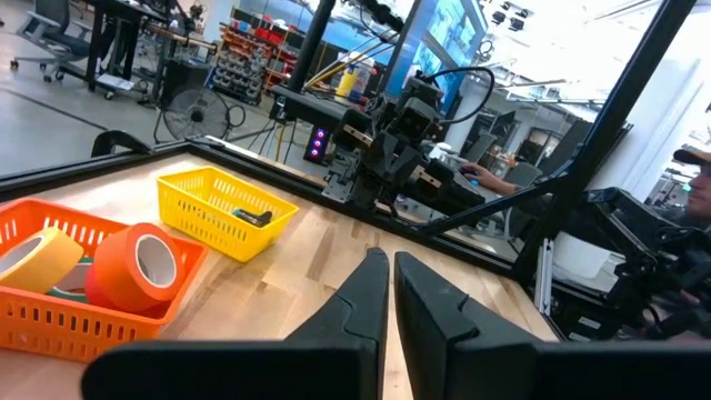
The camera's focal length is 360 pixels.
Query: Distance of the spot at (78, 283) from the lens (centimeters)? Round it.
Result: 28 cm
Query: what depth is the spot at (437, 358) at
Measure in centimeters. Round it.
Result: 7 cm
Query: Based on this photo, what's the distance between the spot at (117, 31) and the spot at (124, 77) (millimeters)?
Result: 457 mm
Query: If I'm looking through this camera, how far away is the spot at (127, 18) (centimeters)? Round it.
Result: 370 cm
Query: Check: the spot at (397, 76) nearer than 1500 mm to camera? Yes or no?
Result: Yes
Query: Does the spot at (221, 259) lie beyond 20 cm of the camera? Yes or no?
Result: Yes
